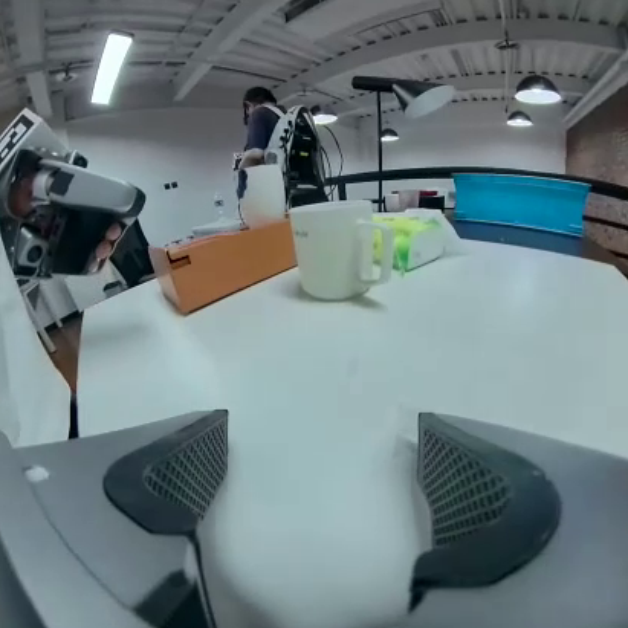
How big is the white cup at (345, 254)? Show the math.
Real size ~ 9.7 cm
Opposite edges: (338, 202), (351, 296)
Size in the image = sqrt((351 - 338)**2 + (296 - 202)**2) = 95 px
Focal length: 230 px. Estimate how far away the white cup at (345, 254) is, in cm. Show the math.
Distance from the camera = focal length * real size / size in the image = 230 * 9.7 / 95 = 23.5 cm
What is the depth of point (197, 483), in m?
0.068
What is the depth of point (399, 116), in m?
4.353
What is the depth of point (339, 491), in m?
0.088
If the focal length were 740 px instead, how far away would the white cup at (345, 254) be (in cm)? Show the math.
Distance from the camera = focal length * real size / size in the image = 740 * 9.7 / 95 = 75.6 cm
